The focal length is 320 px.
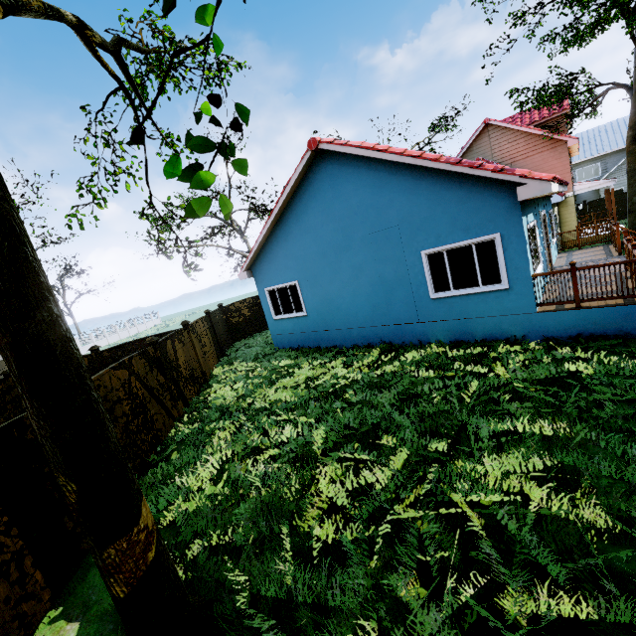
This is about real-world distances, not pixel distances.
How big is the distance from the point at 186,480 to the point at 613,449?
6.53m

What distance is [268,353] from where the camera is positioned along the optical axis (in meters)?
14.4

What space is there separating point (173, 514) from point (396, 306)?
778 centimetres

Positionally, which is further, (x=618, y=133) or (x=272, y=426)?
(x=618, y=133)

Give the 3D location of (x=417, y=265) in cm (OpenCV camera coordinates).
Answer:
(292, -153, 930)

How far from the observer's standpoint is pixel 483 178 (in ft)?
25.2

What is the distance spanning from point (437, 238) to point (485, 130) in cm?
1899

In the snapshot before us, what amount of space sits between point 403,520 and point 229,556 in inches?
88.5

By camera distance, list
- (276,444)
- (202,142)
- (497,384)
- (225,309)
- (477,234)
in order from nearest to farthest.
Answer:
(202,142) < (276,444) < (497,384) < (477,234) < (225,309)

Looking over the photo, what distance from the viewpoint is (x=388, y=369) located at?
339 inches

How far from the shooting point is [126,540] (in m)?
2.74

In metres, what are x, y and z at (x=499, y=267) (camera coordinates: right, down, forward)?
(4.59, -1.27, 8.05)

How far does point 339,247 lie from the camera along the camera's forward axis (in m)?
10.8

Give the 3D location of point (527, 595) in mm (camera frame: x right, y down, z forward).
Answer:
(1813, 2407, 2756)

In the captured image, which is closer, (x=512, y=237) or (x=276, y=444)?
(x=276, y=444)

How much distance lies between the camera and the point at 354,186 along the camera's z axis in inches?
385

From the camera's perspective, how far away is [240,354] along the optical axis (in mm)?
15273

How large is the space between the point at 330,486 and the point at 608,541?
3.13m

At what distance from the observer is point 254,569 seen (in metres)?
3.67

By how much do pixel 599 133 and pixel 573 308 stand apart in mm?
41982

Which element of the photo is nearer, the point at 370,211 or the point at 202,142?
the point at 202,142

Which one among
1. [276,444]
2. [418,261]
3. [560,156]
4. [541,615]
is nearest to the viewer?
[541,615]

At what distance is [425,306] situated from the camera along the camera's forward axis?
31.2ft
